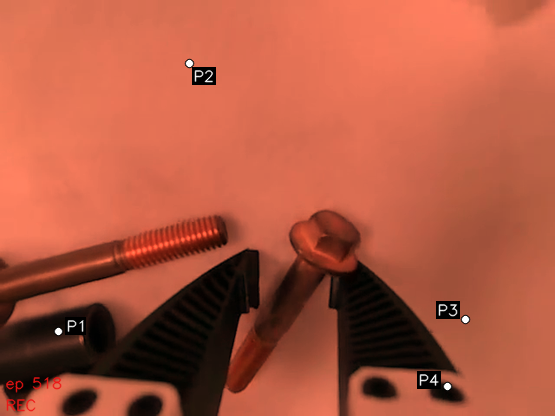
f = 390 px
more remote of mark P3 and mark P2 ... mark P3
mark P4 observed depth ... 7.5 cm
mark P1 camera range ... 11.9 cm
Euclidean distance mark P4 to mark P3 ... 7.9 cm
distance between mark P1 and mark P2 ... 8.8 cm
